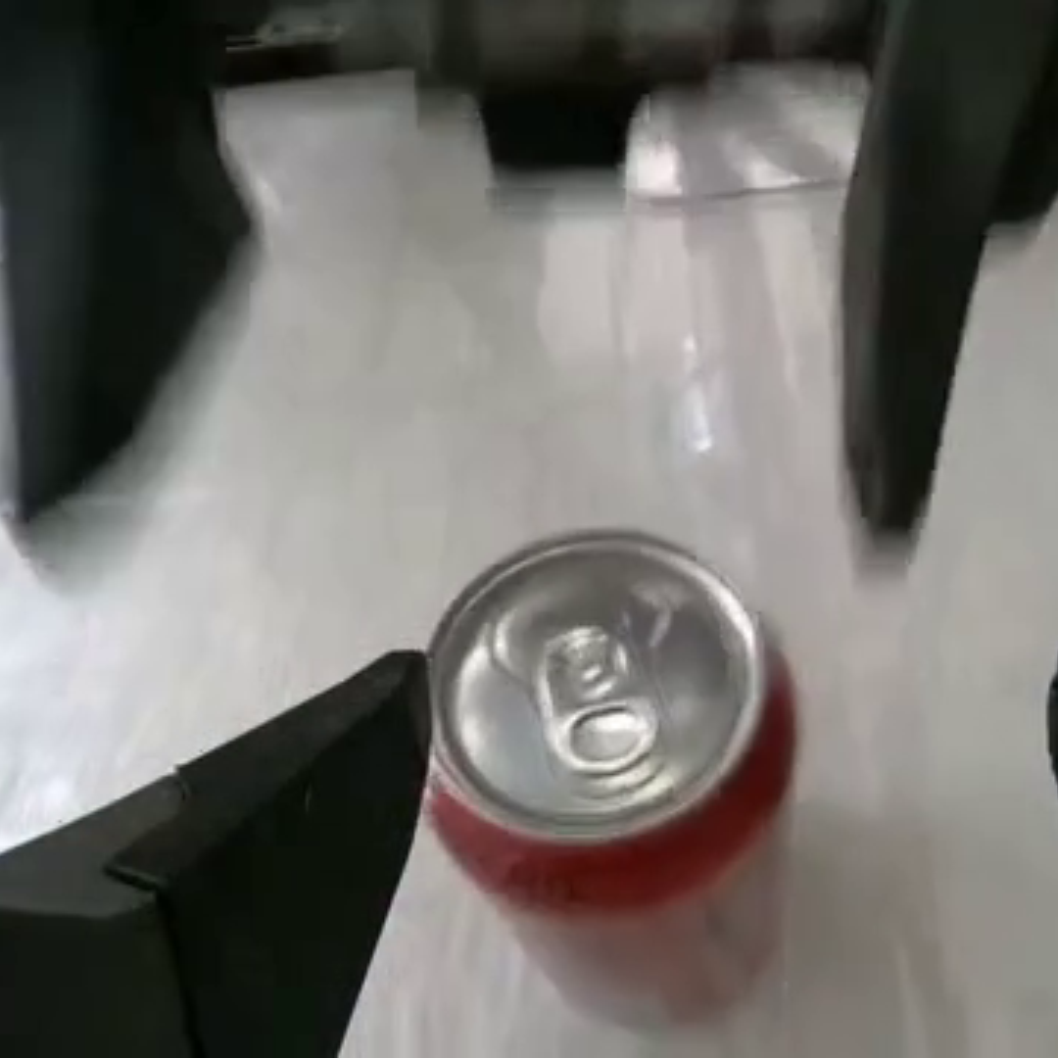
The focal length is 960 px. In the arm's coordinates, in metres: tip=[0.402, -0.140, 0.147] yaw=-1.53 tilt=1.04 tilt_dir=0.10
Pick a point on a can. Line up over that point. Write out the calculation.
Can: at (606, 665)
Spot straight below the gripper: (764, 1030)
Gap right in the image ≈ -0.022 m
Gap up in the image ≈ 0.028 m
Image right, in the arm's axes = (cos(yaw), sin(yaw)) = (cos(-1.53), sin(-1.53)) = (0.041, -0.999)
Image up, in the arm's axes = (-sin(yaw), cos(yaw)) = (0.999, 0.041)
Move = gap right × image right + gap up × image up = -0.022 × (0.041, -0.999) + 0.028 × (0.999, 0.041) = (0.027, 0.023) m
New position = tip + move = (0.402, -0.140) + (0.027, 0.023) = (0.429, -0.117) m
Distance to move = √(0.027² + 0.023²) = 0.035 m
Already lined up (within 0.02 m)? 0.035 ≥ 0.02, so no
